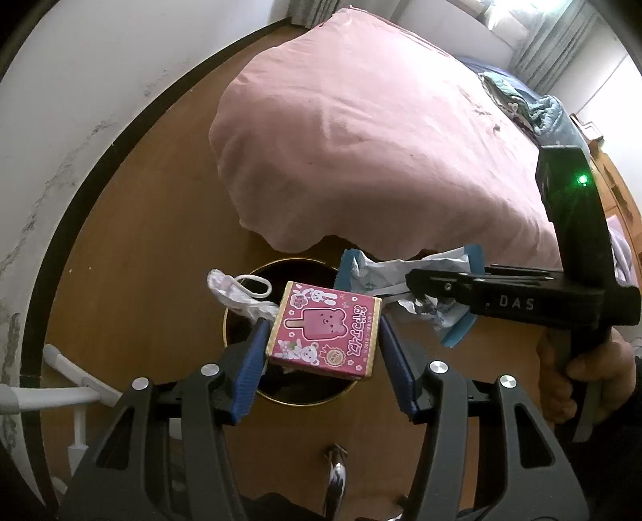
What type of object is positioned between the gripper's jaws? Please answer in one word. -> Box
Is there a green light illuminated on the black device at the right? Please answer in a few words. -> Yes, it is lit.
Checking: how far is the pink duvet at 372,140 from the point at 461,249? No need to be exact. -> Approximately 22 centimeters
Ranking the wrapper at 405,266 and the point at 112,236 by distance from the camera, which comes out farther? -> The point at 112,236
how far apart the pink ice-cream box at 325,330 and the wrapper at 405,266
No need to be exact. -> Approximately 8 centimeters
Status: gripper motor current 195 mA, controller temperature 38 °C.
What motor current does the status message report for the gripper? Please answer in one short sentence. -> The reported gripper motor current is 195 mA.
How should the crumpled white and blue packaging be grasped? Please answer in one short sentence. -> It should be pinched gently at a raised fold, as it is thin and flexible.
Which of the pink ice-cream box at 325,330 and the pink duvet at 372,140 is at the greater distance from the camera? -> The pink duvet
